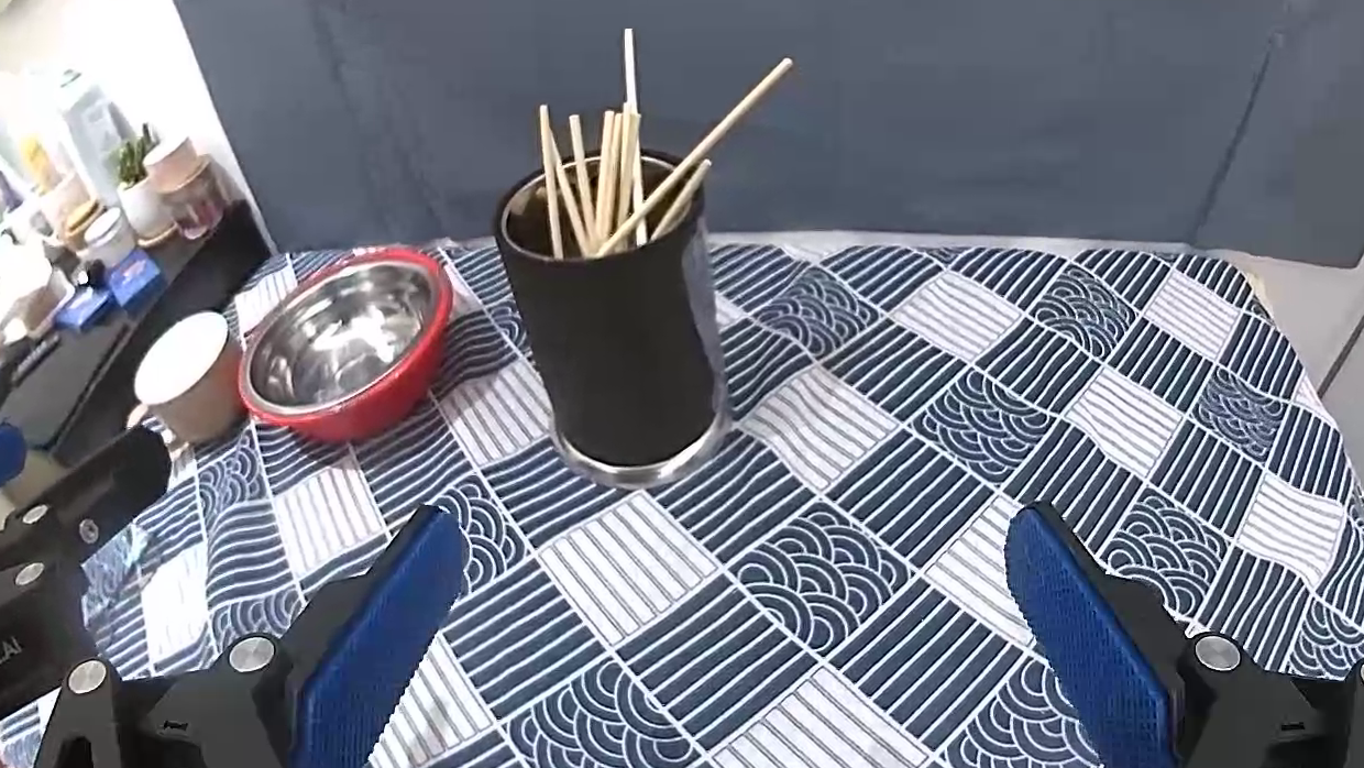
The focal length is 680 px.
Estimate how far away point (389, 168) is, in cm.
54.4
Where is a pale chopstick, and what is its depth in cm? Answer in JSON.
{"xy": [681, 203], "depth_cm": 32.5}
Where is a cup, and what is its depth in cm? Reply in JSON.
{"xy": [626, 347], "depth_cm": 33.3}
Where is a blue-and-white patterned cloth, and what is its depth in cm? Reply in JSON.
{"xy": [736, 738], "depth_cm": 27.9}
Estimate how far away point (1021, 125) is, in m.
0.462
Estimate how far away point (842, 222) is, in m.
0.543
